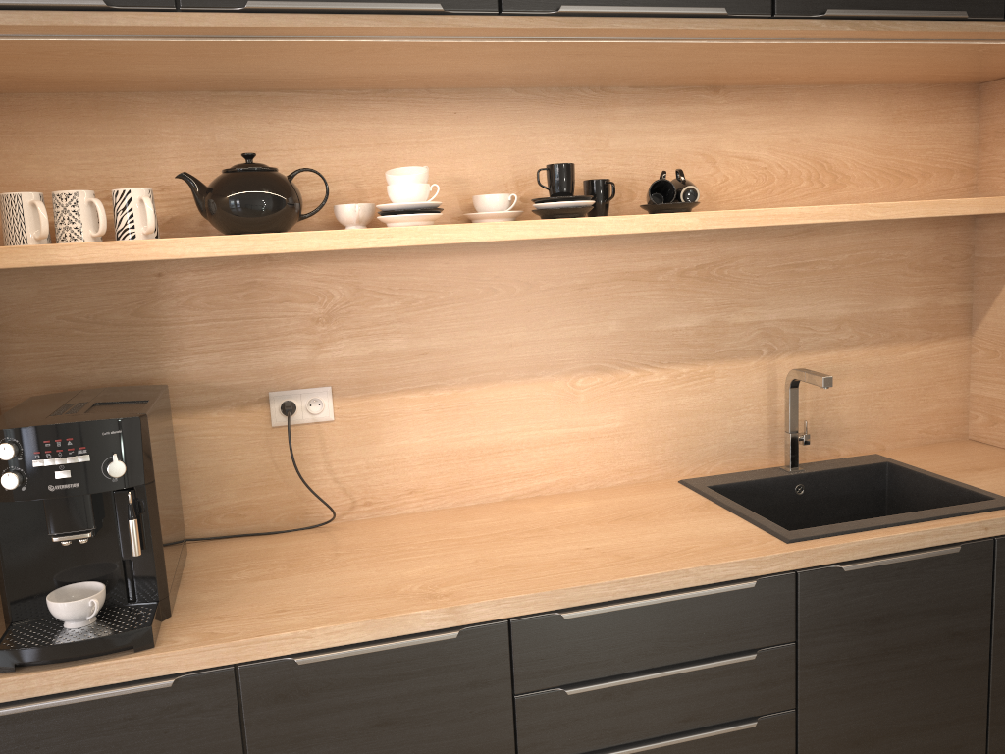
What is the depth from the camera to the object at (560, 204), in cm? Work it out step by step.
Edge pixels: (534, 205), (594, 203)
Actual size parallel to the image plane ≈ 14.0 cm
Size in the image = √((594 - 534)² + (205 - 203)²) = 60 px
Focal length ≈ 870 px
Distance = focal length × actual size / size in the image = 870 × 14.0 / 60 = 203.0 cm
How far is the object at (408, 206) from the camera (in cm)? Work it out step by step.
Edge pixels: (378, 209), (441, 206)
Actual size parallel to the image plane ≈ 13.8 cm
Size in the image = √((441 - 378)² + (209 - 206)²) = 63 px
Distance = focal length × actual size / size in the image = 870 × 13.8 / 63 = 190.6 cm
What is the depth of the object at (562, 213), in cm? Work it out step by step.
Edge pixels: (532, 210), (592, 208)
Actual size parallel to the image plane ≈ 14.0 cm
Size in the image = √((592 - 532)² + (210 - 208)²) = 60 px
Distance = focal length × actual size / size in the image = 870 × 14.0 / 60 = 203.0 cm
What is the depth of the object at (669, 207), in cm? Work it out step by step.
Edge pixels: (640, 207), (698, 205)
Actual size parallel to the image plane ≈ 14.0 cm
Size in the image = √((698 - 640)² + (207 - 205)²) = 58 px
Distance = focal length × actual size / size in the image = 870 × 14.0 / 58 = 210.0 cm
